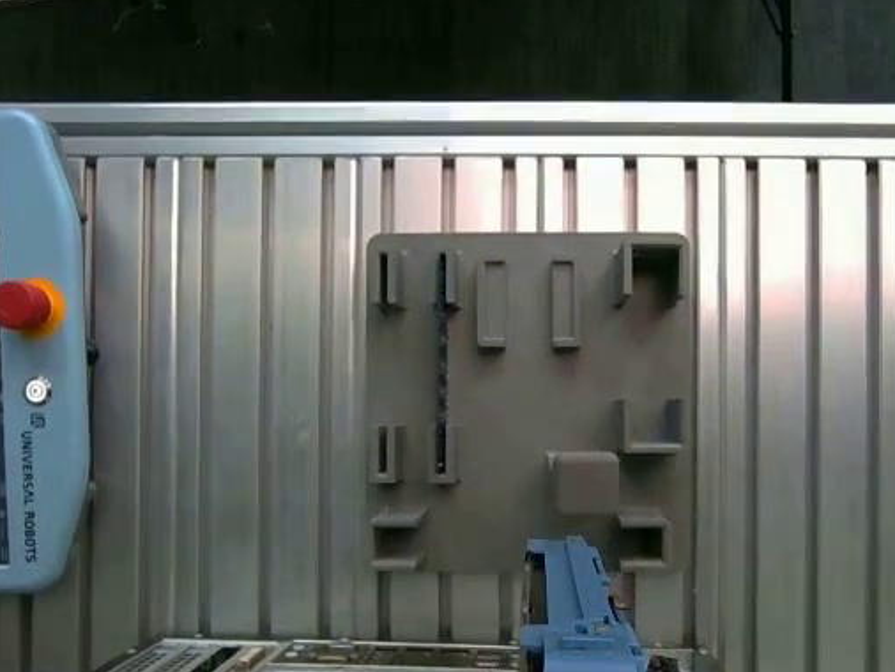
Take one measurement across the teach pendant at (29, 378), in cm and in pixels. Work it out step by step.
True span ≈ 28.8 cm
Edges: (29, 112), (29, 591)
Span in the image = 591 - 112 = 479 px
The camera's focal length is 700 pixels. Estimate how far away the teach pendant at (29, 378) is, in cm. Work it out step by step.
Distance = focal length * true span / span in the image = 700 * 28.8 / 479 = 42.1 cm
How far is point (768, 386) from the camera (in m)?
0.453
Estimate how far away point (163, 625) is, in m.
0.451
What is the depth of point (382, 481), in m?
0.424
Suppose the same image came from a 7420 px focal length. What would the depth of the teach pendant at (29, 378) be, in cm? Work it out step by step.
Distance = focal length * true span / span in the image = 7420 * 28.8 / 479 = 446.1 cm
